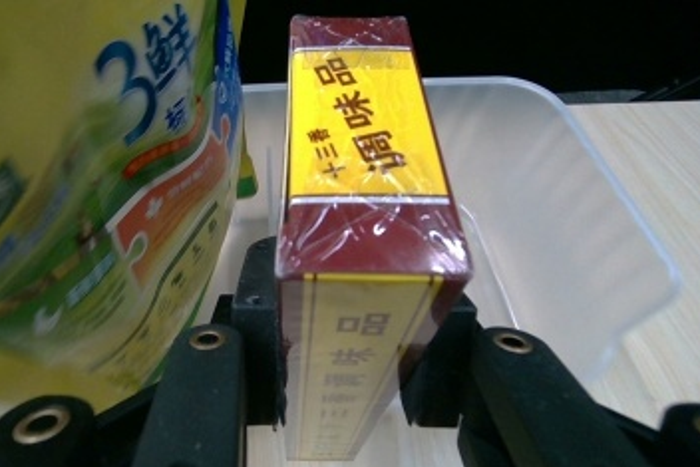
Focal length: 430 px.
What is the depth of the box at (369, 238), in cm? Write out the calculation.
True size: about 2.4 cm
Opposite edges: (277, 238), (466, 238)
Apparent size = 466 - 277 = 189 px
Distance from the camera = focal length * true size / apparent size = 430 * 2.4 / 189 = 5.5 cm
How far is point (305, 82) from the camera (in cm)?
7.1
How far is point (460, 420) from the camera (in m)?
0.077
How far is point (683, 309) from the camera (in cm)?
25.6
